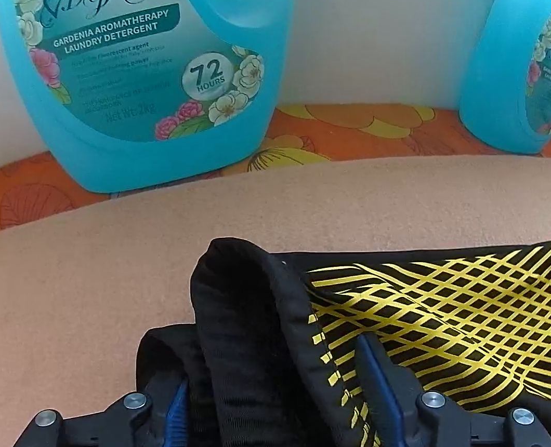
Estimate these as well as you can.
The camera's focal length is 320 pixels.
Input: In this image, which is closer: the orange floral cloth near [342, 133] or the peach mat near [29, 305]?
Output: The peach mat
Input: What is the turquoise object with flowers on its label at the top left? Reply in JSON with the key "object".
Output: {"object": "laundry detergent bottle"}
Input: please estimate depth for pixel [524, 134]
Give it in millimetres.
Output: 235 mm
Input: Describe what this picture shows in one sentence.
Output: A gripper's fingers are at a black fabric item with a yellow criss-cross pattern on a peach-coloured surface, with two turquoise bottles standing behind it on an orange patterned covering.
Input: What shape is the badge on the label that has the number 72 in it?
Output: Round, like a circle
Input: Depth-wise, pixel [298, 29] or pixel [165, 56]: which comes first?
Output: Pixel [165, 56]
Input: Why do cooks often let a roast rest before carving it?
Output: Resting helps the meat hold on to its juices when it is cut.
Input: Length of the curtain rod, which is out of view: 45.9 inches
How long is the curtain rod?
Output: 45.9 inches
